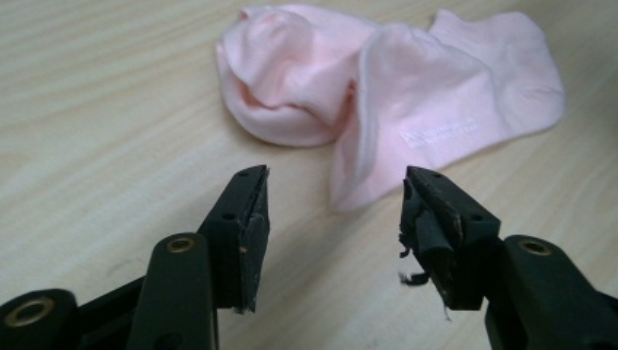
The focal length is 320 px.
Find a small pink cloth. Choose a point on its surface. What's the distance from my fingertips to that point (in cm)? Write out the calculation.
Where the fingertips would meet: pixel (336, 196), depth ≈ 11.4 cm
Small pink cloth: pixel (419, 95), depth ≈ 16.5 cm
Ahead = object depth - fingertip depth = 16.5 - 11.4 = 5.1 cm
Right of the fingertips ≈ 4.8 cm
Down from the fingertips ≈ -4.9 cm
Total distance = sqrt(ahead^2 + right^2 + down^2) = sqrt(5.1^2 + 4.8^2 + (-4.9)^2) = 8.5 cm
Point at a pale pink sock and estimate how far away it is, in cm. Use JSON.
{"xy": [289, 48], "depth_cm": 13.9}
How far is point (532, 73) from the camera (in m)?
0.202
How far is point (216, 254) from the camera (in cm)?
7.2
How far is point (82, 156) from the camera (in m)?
0.128
